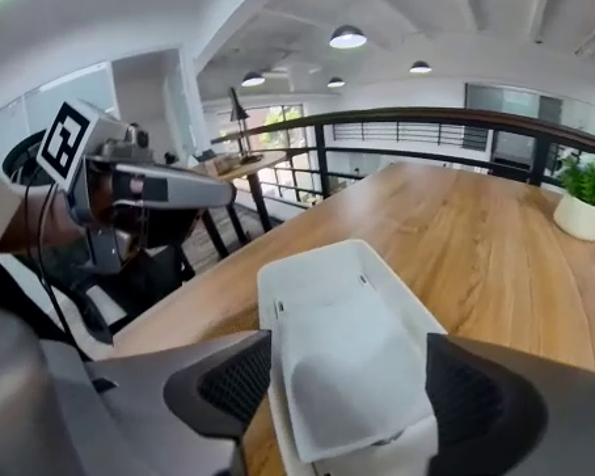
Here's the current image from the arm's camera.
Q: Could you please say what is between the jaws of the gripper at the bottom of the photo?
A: A white plastic container-like object is between the gripper's jaws.
Q: Estimate the distance between the camera and the point at [265, 361]. Roughly is fine.
A: 91 millimeters
Q: What's the additional depth of the point at [209, 74] compared with the point at [169, 315]? Roughly is fine.
A: 4134 millimeters
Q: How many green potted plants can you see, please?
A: One plant
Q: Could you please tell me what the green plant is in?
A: The green plant is in a white pot.
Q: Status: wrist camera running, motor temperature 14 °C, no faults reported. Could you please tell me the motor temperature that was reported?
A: 14 °C
Q: How far off is the point at [177, 303] from whoever took this picture? Roughly is fine.
A: 285 millimeters
Q: Which sits in front relative to the camera, the point at [323, 108] or the spot at [319, 276]?
A: the spot at [319, 276]
